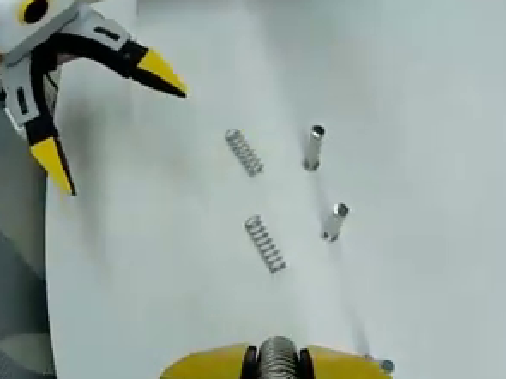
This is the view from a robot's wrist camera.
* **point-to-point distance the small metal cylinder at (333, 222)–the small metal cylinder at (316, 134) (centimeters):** 7.5
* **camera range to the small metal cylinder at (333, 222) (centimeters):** 28.6
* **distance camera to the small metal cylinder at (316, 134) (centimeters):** 30.3
